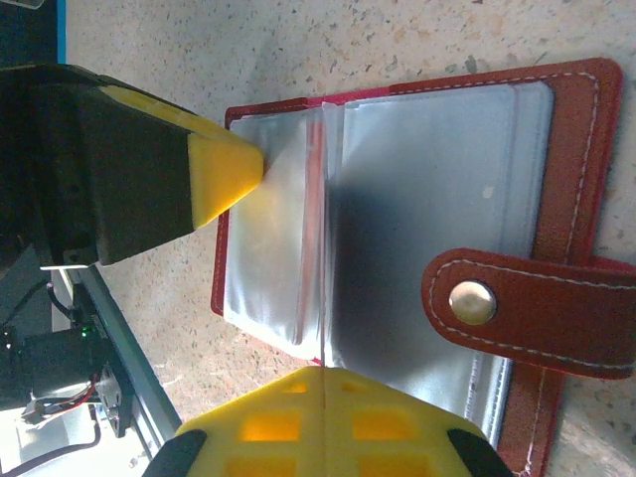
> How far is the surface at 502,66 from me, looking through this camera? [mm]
98 millimetres.
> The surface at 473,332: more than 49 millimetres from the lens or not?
Yes.
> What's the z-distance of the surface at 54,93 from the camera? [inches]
4.6 inches.
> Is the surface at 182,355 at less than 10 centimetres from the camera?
No.
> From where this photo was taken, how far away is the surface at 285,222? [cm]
15.5 centimetres.
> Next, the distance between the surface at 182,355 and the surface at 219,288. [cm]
9.4 centimetres.
